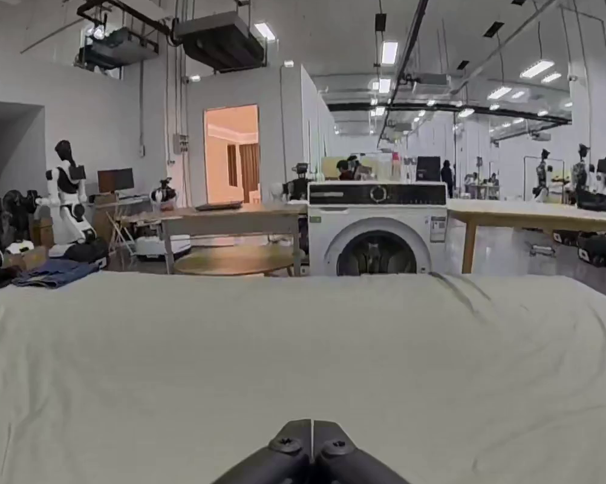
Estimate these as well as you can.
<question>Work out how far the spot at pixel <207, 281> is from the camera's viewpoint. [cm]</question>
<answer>The camera is separated from the spot at pixel <207, 281> by 103.2 cm.</answer>
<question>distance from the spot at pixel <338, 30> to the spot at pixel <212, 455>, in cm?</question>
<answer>The spot at pixel <338, 30> and the spot at pixel <212, 455> are 977.2 cm apart.</answer>
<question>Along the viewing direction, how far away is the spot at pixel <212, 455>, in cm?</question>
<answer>The depth of the spot at pixel <212, 455> is 32.0 cm.</answer>
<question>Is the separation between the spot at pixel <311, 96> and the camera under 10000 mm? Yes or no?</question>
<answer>Yes.</answer>
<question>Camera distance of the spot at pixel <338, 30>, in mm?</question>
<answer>The camera sees the spot at pixel <338, 30> at a depth of 8064 mm.</answer>
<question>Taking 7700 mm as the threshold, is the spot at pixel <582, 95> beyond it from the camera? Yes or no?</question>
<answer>No.</answer>
